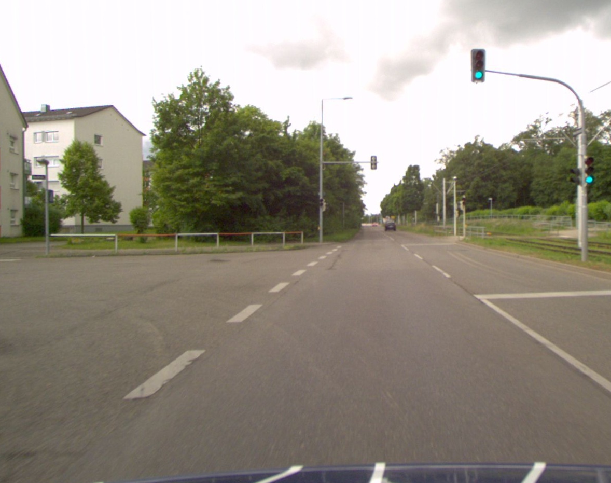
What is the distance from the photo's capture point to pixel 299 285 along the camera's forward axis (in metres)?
12.4

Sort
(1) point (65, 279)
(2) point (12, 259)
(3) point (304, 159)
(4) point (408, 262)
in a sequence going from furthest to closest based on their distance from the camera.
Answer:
(3) point (304, 159) → (2) point (12, 259) → (4) point (408, 262) → (1) point (65, 279)

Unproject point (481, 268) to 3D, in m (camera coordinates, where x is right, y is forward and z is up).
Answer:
(5.73, 14.50, -0.90)

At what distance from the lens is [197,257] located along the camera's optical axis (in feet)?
76.6

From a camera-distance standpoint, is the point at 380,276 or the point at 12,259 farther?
the point at 12,259

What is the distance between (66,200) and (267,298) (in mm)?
42198

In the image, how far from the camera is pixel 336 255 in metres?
22.3

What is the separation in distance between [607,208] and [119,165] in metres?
55.5

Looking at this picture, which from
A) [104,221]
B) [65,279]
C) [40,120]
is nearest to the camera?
[65,279]

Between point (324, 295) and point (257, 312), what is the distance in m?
1.94

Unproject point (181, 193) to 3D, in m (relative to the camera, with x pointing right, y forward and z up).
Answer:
(-7.16, 30.32, 2.92)

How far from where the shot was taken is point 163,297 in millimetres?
11366

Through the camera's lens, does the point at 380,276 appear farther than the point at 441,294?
Yes

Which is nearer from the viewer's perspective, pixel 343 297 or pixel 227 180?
pixel 343 297

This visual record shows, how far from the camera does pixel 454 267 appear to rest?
15110 millimetres

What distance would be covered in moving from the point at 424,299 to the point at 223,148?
860 inches

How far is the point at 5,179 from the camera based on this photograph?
3763cm

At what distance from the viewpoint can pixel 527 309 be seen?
26.0 feet

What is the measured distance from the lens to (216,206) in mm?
31561

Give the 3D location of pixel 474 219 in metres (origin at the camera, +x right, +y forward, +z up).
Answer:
(27.81, 73.28, 3.46)

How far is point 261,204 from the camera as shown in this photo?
114 feet

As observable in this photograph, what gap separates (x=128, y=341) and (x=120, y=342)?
103 mm

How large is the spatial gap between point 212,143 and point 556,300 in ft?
77.7
